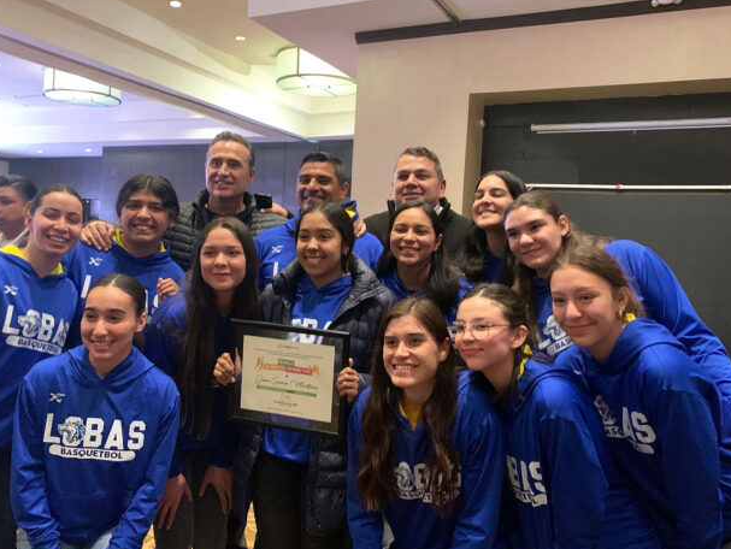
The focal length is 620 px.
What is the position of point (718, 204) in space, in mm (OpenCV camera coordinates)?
(2671, -537, 4812)

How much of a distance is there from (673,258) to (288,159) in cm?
773

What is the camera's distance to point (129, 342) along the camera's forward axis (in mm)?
1943

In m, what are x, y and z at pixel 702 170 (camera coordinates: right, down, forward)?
(2.56, -0.80, 4.82)

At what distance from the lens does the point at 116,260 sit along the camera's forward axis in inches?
92.6

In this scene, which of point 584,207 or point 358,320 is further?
point 584,207

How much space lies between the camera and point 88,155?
47.9ft

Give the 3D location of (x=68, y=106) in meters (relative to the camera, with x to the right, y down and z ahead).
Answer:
(-6.06, -3.42, 12.30)

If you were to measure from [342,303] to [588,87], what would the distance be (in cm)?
351

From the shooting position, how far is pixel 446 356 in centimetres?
184

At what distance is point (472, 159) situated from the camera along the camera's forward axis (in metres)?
5.31

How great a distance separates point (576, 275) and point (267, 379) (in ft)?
3.25

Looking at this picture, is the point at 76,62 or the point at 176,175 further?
the point at 176,175

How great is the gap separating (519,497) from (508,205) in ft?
3.40

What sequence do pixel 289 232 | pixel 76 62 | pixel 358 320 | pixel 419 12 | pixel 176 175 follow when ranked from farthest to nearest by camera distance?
pixel 176 175, pixel 76 62, pixel 419 12, pixel 289 232, pixel 358 320

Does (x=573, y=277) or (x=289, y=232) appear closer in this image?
(x=573, y=277)

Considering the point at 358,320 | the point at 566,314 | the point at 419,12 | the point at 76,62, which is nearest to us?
the point at 566,314

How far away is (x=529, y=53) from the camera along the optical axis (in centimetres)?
487

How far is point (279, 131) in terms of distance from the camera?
10.2 m

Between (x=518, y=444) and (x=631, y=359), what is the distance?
0.37 metres

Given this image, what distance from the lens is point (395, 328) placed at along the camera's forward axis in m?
1.82

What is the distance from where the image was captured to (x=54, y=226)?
6.64 feet

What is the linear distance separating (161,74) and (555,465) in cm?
713
